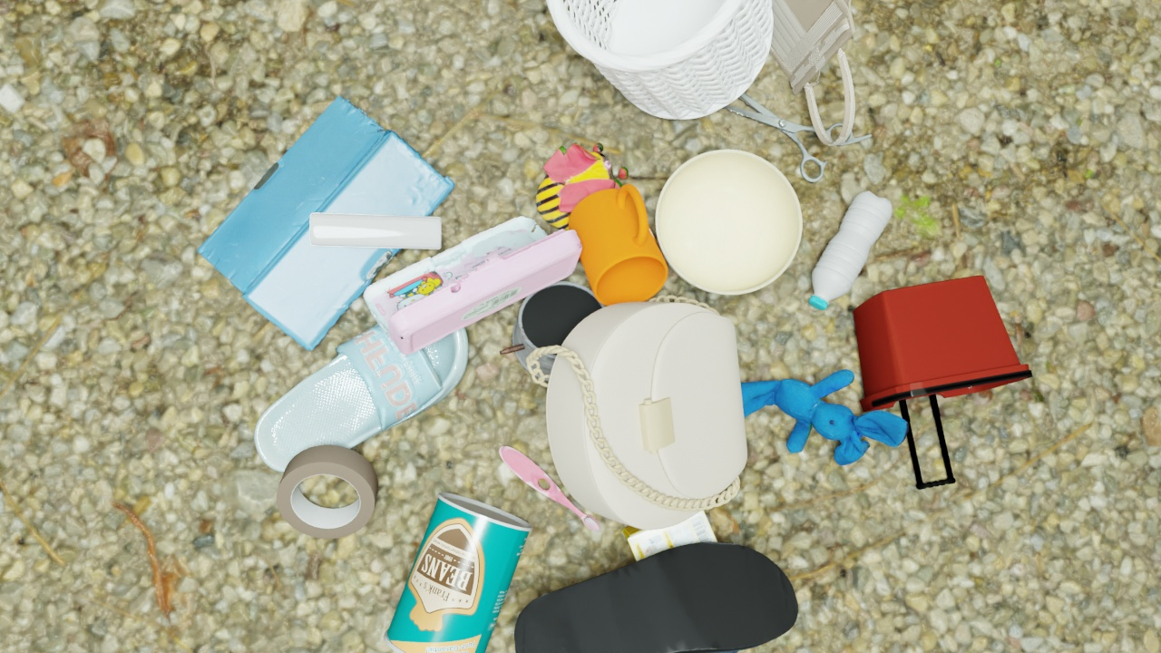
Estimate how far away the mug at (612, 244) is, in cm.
83.4
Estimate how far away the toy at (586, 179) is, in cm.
89.0
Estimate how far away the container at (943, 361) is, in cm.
85.4
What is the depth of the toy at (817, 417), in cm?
86.6
